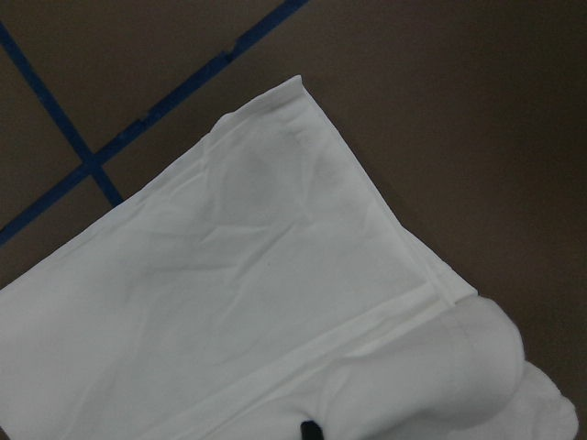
> dist the spot at pixel 135,38 to the spot at pixel 1,298? (in mm)
217
> What distance separates the spot at pixel 116,99 from the spot at pixel 180,255? (in mm)
120
> The spot at pixel 27,393 and the spot at pixel 61,185: distance? (in mm)
161
> is the spot at pixel 135,38 further away than 210 mm from cam
yes
> What's the camera's distance to the spot at pixel 116,99? (in mm)
300
> Would you say the spot at pixel 61,185 lies more than 770 mm from where the camera is?
no
> How far is the spot at pixel 27,393 from me, looking through this camera? (in mm)
320
